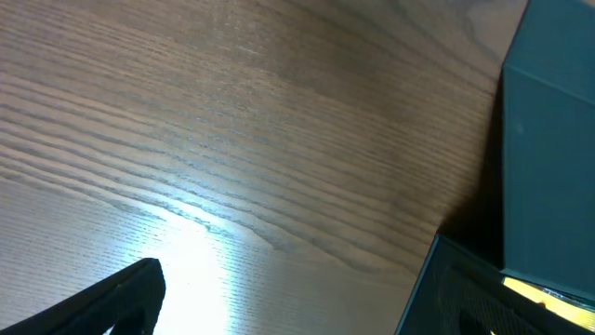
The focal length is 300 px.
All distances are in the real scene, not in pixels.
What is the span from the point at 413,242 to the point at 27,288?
13.36 inches

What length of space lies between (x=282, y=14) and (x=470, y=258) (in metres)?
0.25

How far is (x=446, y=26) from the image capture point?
0.26 metres

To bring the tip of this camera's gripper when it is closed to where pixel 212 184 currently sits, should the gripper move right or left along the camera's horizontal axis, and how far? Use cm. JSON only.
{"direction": "left", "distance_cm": 7.4}

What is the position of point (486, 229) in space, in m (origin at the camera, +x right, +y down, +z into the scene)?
(0.184, 0.060, 0.297)

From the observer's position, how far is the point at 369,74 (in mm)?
259

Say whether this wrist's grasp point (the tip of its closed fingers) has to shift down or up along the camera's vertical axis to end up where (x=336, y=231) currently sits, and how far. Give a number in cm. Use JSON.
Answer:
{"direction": "down", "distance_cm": 2.3}

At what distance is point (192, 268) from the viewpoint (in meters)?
0.27

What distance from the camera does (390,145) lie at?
271mm

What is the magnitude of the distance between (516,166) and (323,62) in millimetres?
177

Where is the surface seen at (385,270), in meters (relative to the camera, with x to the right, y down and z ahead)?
(0.081, 0.098, 0.289)

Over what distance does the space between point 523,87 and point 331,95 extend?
0.18 m

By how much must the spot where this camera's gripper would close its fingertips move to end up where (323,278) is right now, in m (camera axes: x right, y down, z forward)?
(0.022, 0.069, 0.187)

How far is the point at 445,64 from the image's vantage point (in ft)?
0.87

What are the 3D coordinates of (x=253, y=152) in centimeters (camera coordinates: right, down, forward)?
(-4.0, -1.4, 25.6)

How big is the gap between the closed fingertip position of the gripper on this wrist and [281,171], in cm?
17.0

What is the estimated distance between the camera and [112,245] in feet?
0.83

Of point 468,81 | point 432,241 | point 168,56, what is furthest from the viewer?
point 432,241

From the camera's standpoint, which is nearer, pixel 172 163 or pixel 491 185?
pixel 172 163

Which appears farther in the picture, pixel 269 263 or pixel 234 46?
pixel 269 263

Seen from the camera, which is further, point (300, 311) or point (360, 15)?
point (300, 311)

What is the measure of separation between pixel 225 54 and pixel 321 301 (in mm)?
236

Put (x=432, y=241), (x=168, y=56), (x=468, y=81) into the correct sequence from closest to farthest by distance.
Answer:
(x=168, y=56) → (x=468, y=81) → (x=432, y=241)

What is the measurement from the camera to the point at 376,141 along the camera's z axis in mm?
269

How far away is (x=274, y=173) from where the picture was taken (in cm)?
26.2

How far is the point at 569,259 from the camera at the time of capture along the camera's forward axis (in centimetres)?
22.8

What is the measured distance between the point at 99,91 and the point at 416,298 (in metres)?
0.34
